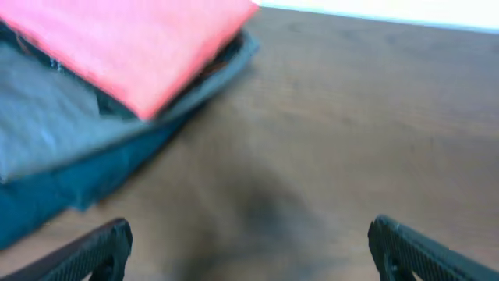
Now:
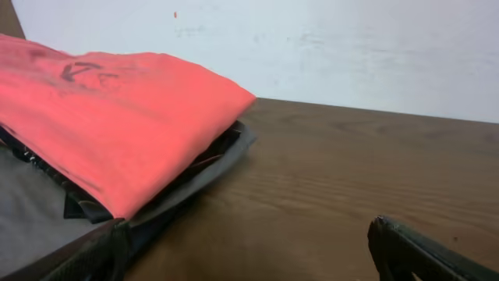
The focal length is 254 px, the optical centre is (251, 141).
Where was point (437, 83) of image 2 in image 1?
out of view
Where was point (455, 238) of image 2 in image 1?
[432, 140]
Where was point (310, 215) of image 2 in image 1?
[307, 119]
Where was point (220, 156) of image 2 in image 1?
[225, 64]
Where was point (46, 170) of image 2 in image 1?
[75, 76]
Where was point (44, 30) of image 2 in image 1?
out of view
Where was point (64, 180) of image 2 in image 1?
[92, 85]
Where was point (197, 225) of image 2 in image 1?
[207, 126]
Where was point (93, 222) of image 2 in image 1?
[123, 118]
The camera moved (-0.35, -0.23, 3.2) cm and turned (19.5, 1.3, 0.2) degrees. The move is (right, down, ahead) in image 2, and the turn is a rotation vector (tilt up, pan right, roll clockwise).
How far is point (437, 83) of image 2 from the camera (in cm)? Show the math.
Same point in image 1: out of view, so can't triangulate
Depth by eye ≈ 56.4 cm
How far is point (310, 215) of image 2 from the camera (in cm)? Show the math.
Same point in image 1: (307, 119)
Lens distortion: small
With the camera's turn undone = (307, 119) rotated by (-19.5, -1.3, -0.2) degrees = (303, 207)
Shift in y = 207 - 215 = -8 px, too small to triangulate
Depth by eye ≈ 31.8 cm
